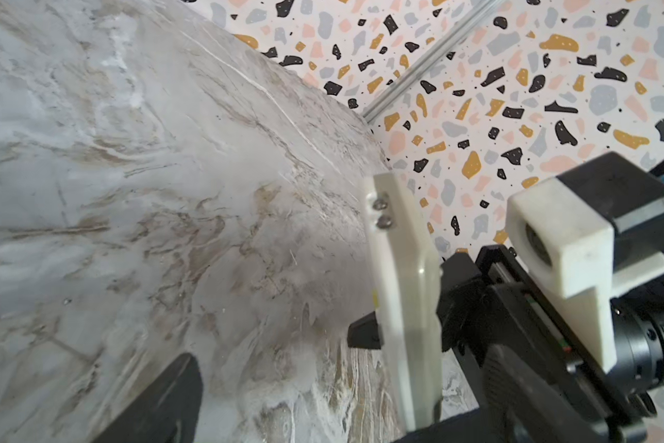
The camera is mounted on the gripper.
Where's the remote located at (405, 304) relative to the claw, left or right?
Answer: right
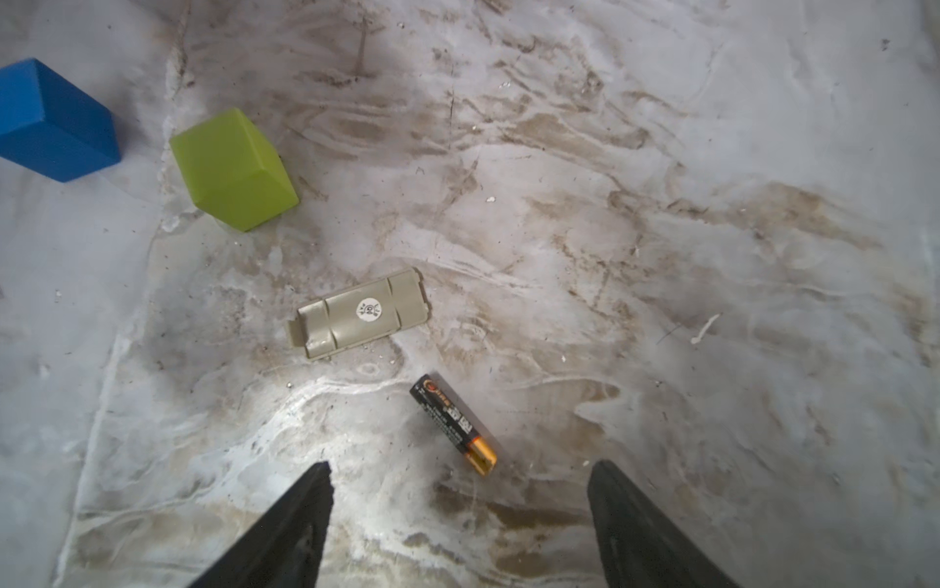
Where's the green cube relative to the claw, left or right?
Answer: left
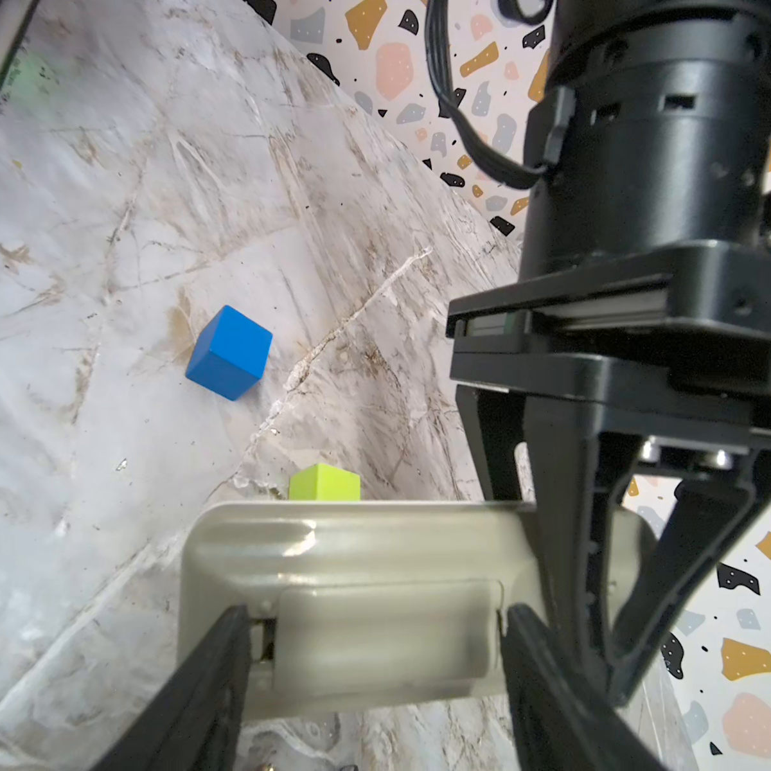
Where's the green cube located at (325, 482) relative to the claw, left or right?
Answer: left
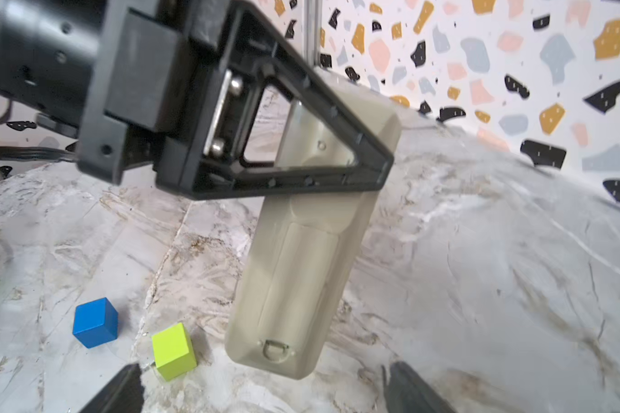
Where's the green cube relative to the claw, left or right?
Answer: left
